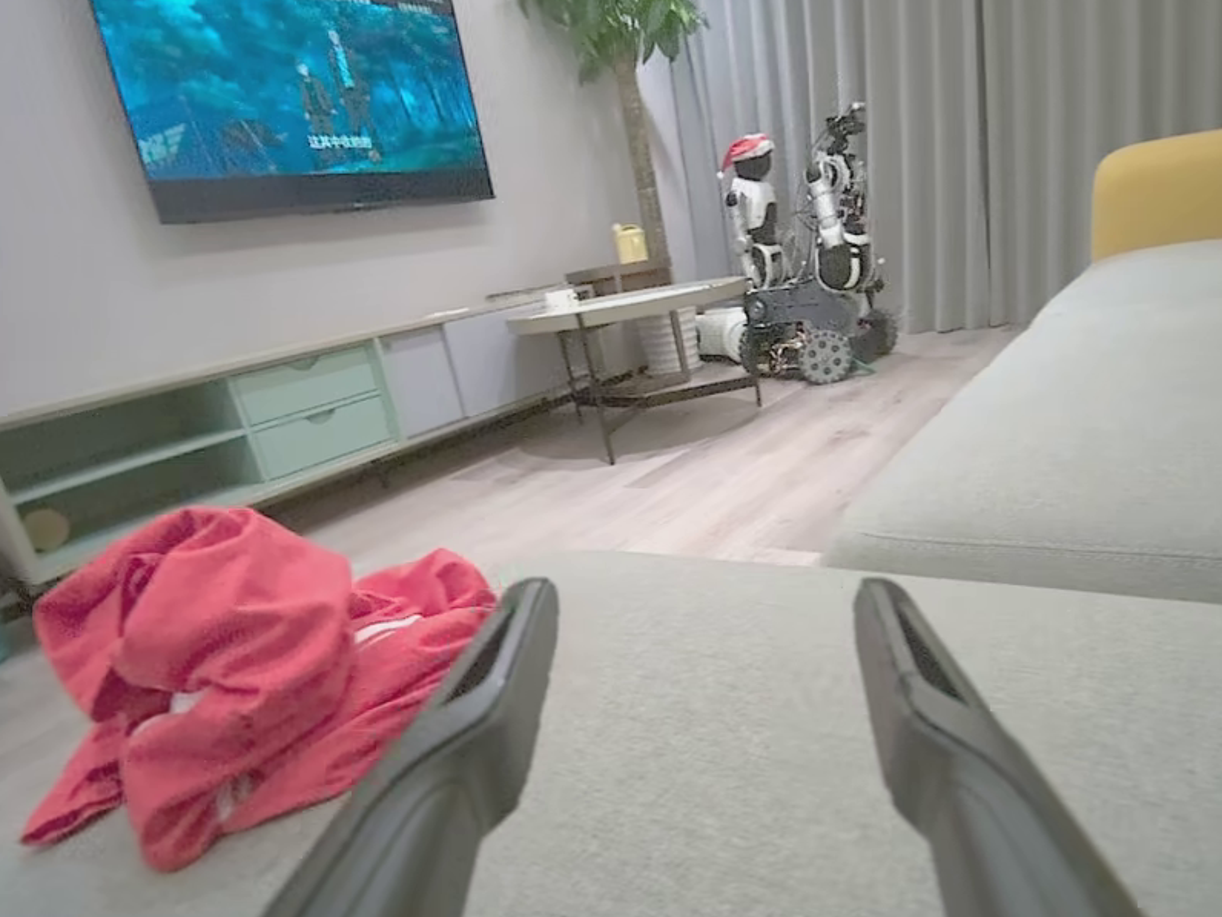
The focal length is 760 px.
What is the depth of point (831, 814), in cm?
29.1
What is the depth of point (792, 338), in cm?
312.9
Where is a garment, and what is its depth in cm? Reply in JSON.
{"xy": [227, 662], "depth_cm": 35.2}
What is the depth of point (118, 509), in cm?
195.6
